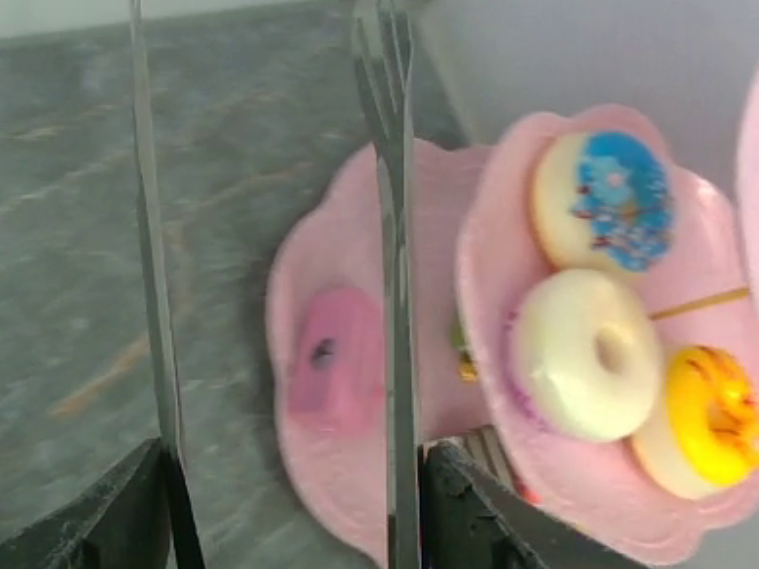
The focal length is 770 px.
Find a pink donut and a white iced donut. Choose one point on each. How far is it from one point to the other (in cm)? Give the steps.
Pink donut: pixel (334, 357), depth ≈ 35.6 cm
White iced donut: pixel (584, 353), depth ≈ 28.7 cm
Gap across the image ≈ 9.2 cm
Depth gap = 35.6 − 28.7 = 6.9 cm
Distance = √(gap across the image² + depth gap²) = √(9.2² + 6.9²) = 11.5 cm
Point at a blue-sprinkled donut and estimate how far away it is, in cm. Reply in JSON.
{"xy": [603, 195], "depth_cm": 30.8}
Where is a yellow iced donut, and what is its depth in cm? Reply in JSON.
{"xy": [711, 414], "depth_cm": 32.3}
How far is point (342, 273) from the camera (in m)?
0.396
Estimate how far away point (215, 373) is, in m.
0.368
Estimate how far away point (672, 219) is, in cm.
33.4
